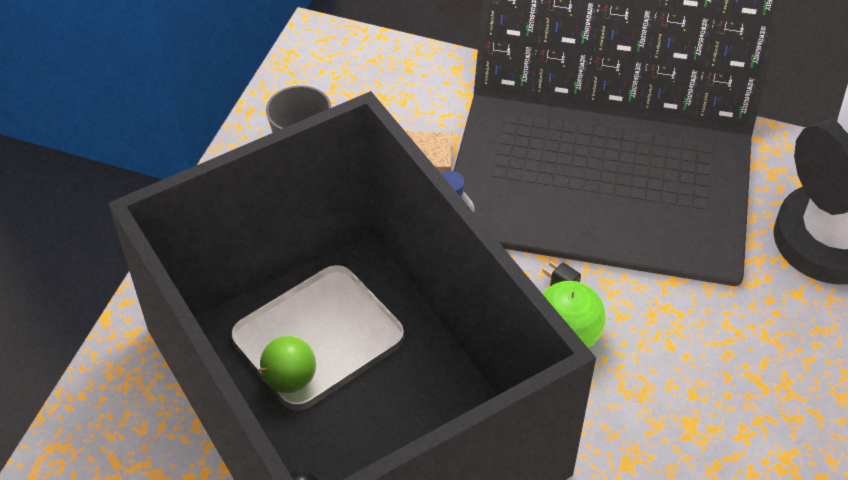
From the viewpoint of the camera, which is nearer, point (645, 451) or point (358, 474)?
point (358, 474)

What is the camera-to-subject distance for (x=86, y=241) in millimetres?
2333

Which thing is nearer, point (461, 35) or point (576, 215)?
point (576, 215)

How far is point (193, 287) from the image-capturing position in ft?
4.39

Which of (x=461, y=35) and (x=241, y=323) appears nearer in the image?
(x=241, y=323)

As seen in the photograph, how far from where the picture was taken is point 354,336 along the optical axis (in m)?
1.35

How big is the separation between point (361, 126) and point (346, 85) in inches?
12.76

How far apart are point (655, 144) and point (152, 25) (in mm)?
976

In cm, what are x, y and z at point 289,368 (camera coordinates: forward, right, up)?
(126.5, -14.0, -13.4)

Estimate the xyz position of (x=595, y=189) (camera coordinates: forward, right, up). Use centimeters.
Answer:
(148.3, 21.0, 6.2)

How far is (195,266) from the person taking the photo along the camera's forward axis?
1.31 meters

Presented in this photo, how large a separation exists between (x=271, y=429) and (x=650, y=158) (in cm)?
58.6

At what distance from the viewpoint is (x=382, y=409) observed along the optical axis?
130.0 centimetres

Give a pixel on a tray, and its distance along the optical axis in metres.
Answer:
(328, 328), 1.362 metres

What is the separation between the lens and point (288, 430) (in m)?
1.28

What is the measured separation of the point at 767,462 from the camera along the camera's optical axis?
1262 millimetres

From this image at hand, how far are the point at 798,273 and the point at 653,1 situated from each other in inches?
14.52

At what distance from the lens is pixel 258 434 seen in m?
1.03
